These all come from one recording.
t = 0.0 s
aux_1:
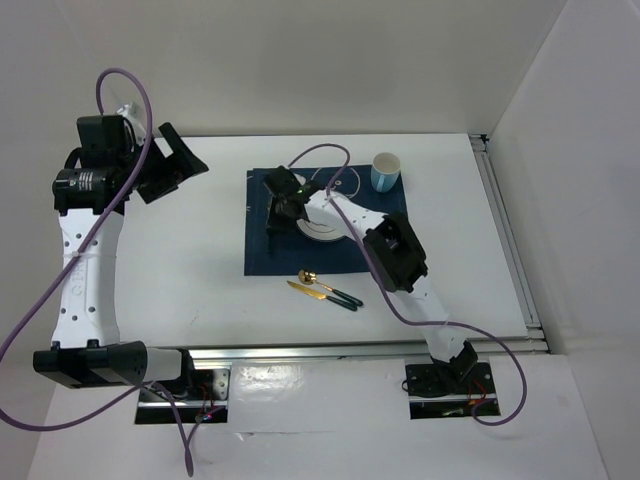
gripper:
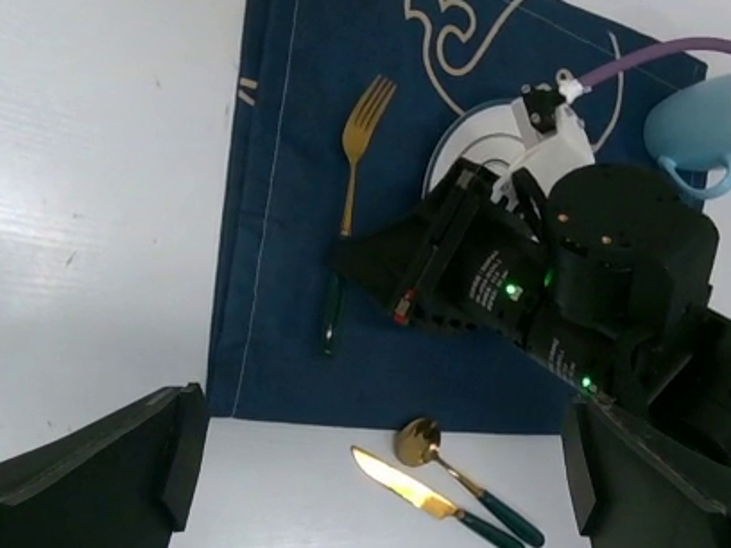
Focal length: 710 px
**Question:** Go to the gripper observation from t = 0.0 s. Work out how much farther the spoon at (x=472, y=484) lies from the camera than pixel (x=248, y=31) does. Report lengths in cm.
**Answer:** 8.4 cm

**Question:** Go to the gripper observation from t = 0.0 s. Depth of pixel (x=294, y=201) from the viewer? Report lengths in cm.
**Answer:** 49.1 cm

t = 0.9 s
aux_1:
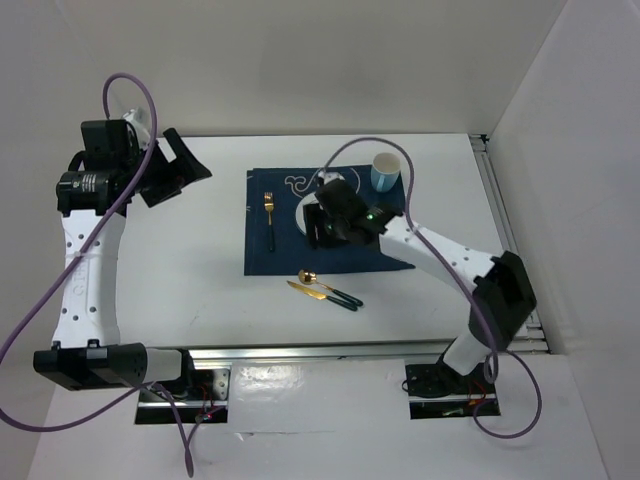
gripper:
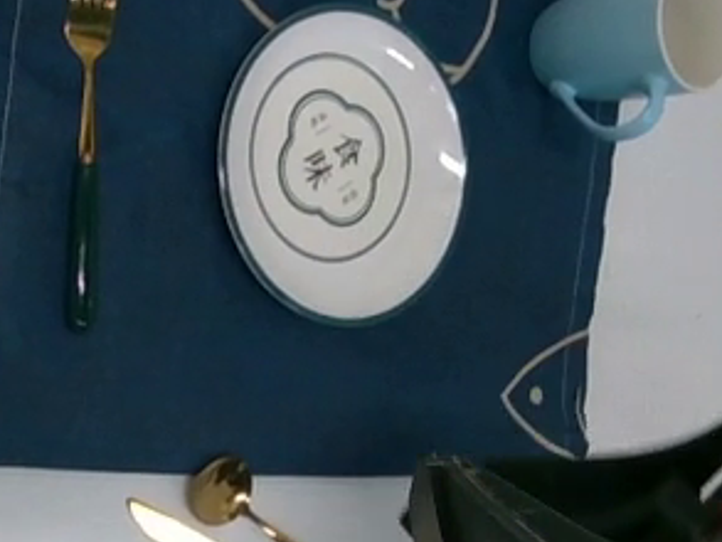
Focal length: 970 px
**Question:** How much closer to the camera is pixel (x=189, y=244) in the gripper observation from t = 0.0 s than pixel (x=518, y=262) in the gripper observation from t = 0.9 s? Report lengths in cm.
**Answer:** 21.5 cm

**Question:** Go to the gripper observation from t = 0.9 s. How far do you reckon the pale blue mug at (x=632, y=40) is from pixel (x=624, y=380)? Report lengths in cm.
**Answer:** 26.3 cm

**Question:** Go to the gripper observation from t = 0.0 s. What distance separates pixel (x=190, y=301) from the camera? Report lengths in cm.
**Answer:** 46.2 cm

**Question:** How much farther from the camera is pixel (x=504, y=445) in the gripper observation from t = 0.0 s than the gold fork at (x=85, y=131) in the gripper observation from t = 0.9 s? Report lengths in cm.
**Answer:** 11.0 cm

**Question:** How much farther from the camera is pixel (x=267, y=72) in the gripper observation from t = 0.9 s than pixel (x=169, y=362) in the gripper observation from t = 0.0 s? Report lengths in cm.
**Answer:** 8.1 cm

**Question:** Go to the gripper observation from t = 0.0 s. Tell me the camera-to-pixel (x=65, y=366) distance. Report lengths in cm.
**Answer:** 42.8 cm

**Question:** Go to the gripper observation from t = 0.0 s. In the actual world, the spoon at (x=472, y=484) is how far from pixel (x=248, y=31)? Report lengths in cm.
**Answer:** 37.8 cm

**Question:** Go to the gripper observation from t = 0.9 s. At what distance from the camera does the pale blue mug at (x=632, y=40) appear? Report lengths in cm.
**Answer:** 61.0 cm

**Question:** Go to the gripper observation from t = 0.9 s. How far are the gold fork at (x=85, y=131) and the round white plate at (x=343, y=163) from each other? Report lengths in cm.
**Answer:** 16.3 cm

